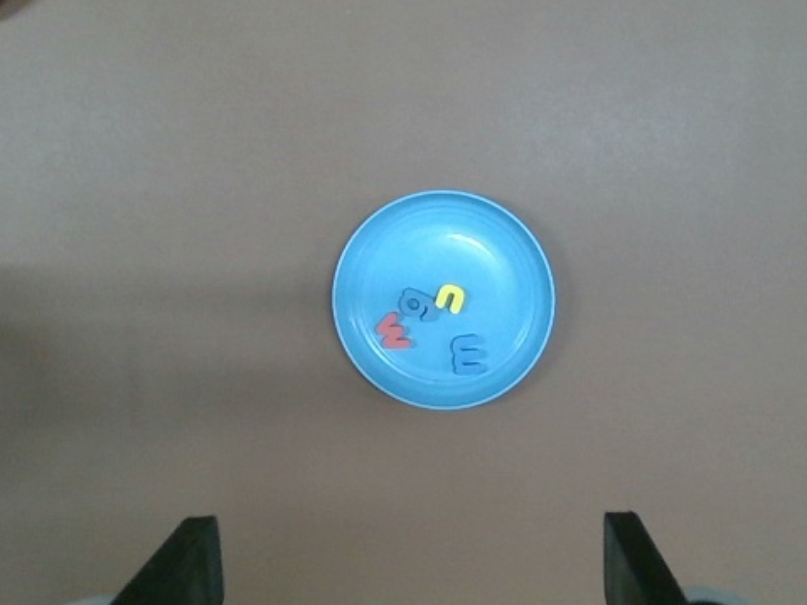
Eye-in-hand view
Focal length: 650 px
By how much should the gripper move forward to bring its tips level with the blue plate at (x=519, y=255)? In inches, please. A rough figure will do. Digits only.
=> 17
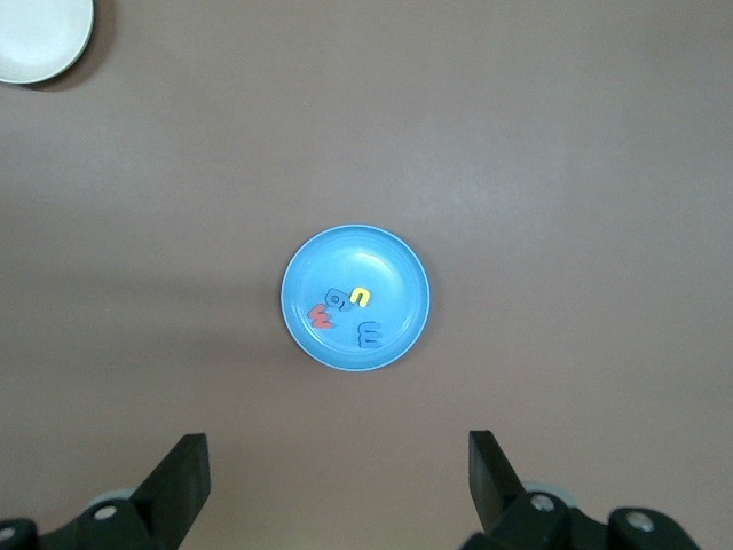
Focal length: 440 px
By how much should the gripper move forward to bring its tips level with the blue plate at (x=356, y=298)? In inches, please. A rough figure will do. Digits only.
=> 18
